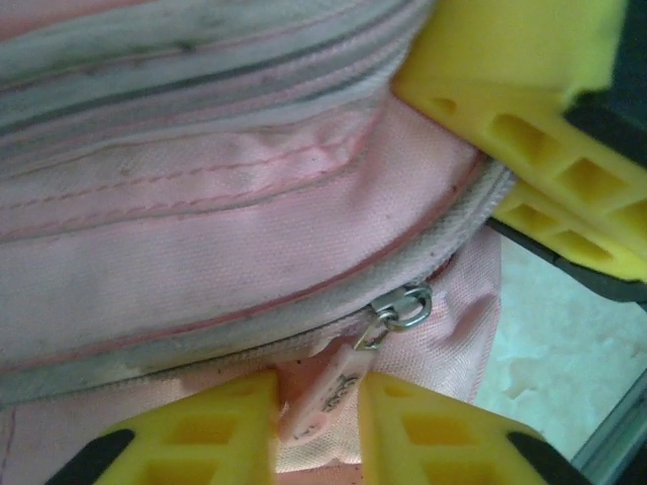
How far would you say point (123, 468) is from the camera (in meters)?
0.06

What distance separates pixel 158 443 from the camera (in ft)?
0.20

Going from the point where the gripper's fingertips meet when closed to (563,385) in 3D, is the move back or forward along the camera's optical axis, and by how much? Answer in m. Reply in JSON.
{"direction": "forward", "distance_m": 0.218}

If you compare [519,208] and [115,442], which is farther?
[519,208]

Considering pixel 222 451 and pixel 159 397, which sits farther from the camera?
pixel 159 397

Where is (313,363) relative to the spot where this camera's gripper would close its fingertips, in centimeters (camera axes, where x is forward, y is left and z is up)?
(-1.0, 0.1, 0.9)

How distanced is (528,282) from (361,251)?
29.5 centimetres

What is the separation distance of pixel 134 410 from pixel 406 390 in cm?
5.8

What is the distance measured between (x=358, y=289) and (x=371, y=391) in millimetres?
22

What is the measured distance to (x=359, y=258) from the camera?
0.08 metres

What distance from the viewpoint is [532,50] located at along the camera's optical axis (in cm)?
5.6

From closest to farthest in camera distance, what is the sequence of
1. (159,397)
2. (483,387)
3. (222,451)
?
1. (222,451)
2. (159,397)
3. (483,387)

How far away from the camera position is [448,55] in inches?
2.62

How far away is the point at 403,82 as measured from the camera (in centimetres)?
7.4

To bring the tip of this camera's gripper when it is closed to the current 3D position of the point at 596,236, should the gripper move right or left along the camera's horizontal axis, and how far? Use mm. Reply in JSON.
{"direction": "right", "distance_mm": 51}

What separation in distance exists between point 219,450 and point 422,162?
0.204ft

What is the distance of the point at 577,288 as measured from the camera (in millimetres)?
345

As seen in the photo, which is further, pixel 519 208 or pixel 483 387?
pixel 483 387

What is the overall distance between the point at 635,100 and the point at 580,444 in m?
0.35

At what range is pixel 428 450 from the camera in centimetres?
6.0

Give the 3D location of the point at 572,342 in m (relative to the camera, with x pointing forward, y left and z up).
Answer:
(0.328, -0.213, -0.080)

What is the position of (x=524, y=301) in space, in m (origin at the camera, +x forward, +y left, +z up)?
(0.314, -0.165, -0.044)

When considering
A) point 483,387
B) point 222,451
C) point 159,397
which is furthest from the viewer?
point 483,387

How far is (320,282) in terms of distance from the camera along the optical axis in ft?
0.25

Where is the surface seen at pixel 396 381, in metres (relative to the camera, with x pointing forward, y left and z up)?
(0.083, -0.017, -0.028)

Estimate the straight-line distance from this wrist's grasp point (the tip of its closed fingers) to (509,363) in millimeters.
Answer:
251
